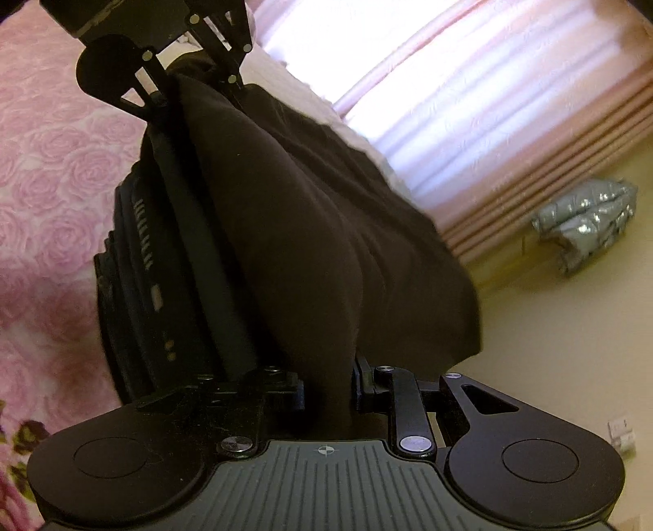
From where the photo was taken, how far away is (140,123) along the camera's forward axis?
1.880ft

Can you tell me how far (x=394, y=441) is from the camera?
0.201ft

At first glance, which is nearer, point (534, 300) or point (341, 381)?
point (341, 381)

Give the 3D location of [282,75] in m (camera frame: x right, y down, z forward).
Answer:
(-0.196, -0.869, 1.013)

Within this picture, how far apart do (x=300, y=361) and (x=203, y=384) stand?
37 millimetres

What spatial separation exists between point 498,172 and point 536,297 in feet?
2.331

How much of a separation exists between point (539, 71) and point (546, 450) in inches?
72.37

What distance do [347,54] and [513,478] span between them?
1.846 metres

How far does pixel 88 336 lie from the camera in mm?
337

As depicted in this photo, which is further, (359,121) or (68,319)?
(359,121)

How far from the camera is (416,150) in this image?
151.9 centimetres

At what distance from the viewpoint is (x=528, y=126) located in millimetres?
1199

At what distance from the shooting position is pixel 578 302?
1129 millimetres

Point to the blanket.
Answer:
[49,172]

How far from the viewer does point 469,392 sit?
0.275 feet

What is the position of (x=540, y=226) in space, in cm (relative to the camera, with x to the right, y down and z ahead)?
(106.8, -32.2, 126.6)

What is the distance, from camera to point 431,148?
1.482 m
